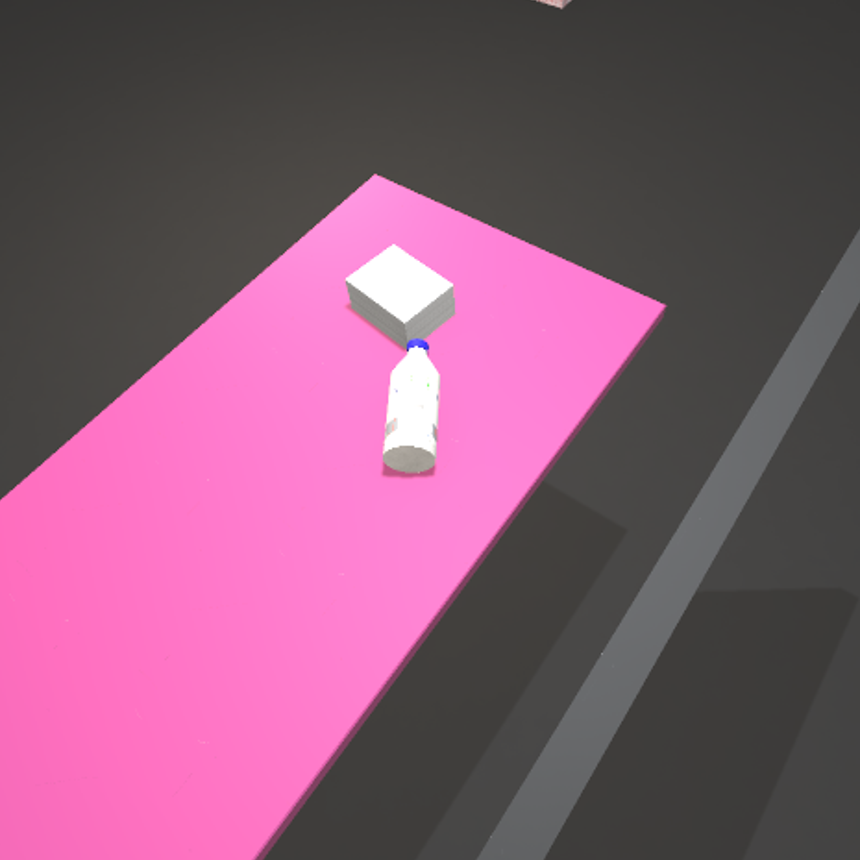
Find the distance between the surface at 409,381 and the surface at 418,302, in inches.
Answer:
5.5 in
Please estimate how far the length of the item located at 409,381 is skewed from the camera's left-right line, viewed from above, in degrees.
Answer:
87 deg
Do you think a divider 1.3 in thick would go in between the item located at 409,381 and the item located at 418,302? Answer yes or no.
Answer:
No
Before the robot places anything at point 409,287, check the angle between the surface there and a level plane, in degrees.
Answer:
0 deg
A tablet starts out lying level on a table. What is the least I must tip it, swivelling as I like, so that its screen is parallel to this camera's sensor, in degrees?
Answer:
33 deg
